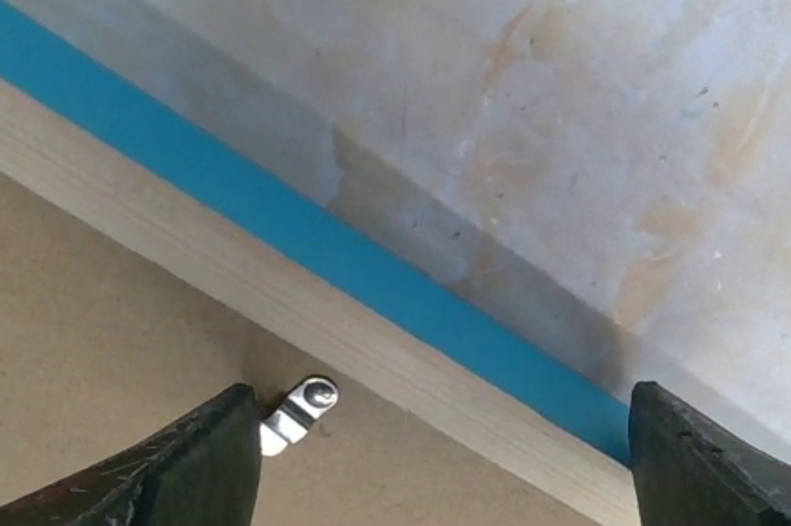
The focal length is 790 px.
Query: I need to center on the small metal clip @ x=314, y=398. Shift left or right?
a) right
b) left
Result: b
